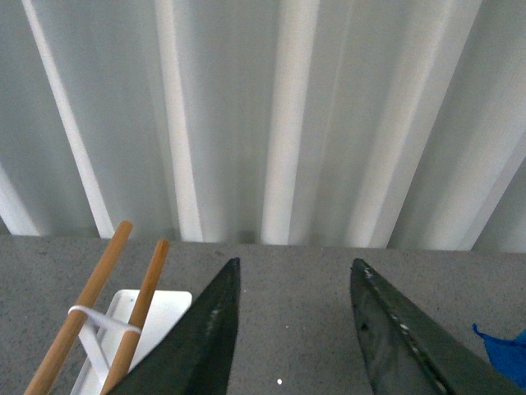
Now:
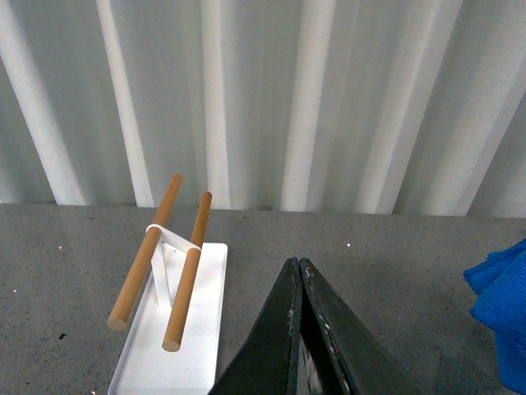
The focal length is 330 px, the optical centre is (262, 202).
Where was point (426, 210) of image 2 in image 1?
[426, 243]
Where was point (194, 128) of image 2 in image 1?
[159, 152]
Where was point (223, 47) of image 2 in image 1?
[181, 66]
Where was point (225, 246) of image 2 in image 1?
[189, 295]
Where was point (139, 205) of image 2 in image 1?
[101, 235]
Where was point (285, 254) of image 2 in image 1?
[259, 305]
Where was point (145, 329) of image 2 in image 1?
out of view
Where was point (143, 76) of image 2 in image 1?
[90, 98]
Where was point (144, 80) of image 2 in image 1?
[92, 102]
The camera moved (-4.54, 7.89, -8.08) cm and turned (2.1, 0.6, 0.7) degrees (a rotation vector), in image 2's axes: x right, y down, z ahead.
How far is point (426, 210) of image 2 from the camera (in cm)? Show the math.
Same point in image 1: (426, 243)
Lens distortion: small
Corrected for the turn = (426, 243) rotated by (-2.1, -0.6, -0.7) degrees = (423, 253)
Shift in y = 253 − 210 = 43 px
Pixels from centre = 253 − 202 = 51 px
Depth = (focal length × move down − pixels from centre × move ahead) / shift = (330 × 7.89 − 51 × (-8.08)) / 43 = (2603.7 − (-412.08)) / 43 = 3015.78 / 43 = 70.1 cm
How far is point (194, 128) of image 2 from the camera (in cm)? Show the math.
Same point in image 1: (159, 152)
Lens distortion: small
Corrected for the turn = (159, 152) rotated by (-2.1, -0.6, -0.7) degrees = (155, 165)
Shift in x = 155 − 194 = -39 px
Pixels from centre = 155 − 262 = -107 px
Depth = (focal length × move right − pixels from centre × move ahead) / shift = (330 × (-4.54) − (-107) × (-8.08)) / (-39) = (-1498.2 − 864.56) / (-39) = -2362.76 / (-39) = 60.6 cm
